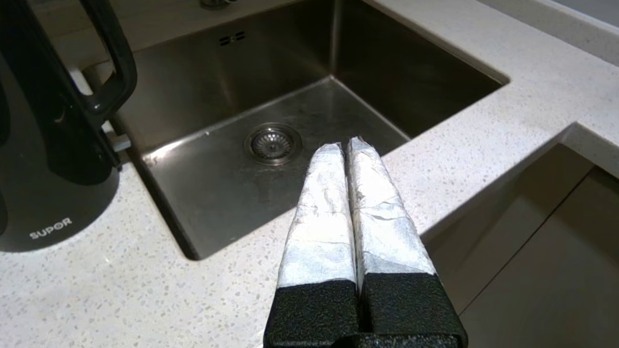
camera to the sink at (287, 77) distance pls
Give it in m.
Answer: 0.809m.
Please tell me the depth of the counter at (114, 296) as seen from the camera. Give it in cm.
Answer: 32.0cm.
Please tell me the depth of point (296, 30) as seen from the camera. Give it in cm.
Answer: 74.3cm.
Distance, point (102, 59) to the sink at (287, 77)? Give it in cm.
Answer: 37.0cm.
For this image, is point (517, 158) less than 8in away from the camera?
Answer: No.
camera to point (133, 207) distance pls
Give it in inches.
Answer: 15.0in.
